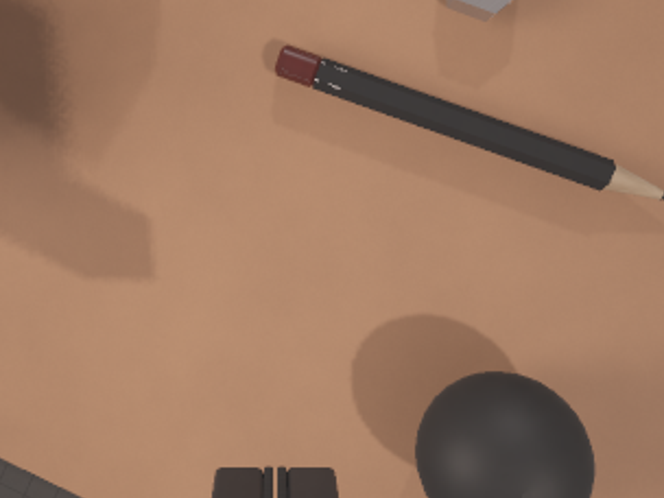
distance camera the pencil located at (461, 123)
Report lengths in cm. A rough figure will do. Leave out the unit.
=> 18
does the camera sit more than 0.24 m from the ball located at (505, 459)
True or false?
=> False.
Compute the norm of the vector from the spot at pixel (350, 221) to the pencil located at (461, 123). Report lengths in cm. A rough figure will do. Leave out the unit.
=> 4
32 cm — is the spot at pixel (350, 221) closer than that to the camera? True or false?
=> True.
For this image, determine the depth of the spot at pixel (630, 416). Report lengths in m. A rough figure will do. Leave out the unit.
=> 0.20
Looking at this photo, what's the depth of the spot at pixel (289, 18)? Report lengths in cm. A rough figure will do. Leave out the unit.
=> 19
